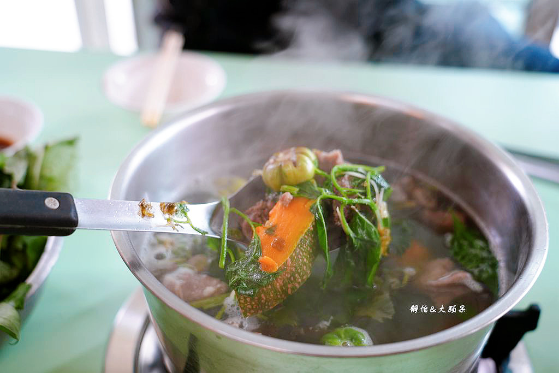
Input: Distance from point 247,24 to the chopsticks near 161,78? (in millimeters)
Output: roughly 278 millimetres
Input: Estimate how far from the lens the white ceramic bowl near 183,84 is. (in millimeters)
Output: Roughly 704 millimetres.
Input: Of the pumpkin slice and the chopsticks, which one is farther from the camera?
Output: Farther: the chopsticks
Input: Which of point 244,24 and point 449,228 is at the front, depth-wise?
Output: Point 449,228 is closer to the camera.
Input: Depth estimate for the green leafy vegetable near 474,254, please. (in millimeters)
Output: The depth is 449 millimetres.
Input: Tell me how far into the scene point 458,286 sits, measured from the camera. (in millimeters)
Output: The camera is 428 millimetres from point 458,286.
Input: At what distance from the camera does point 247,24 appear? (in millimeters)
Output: Somewhere near 914 millimetres.
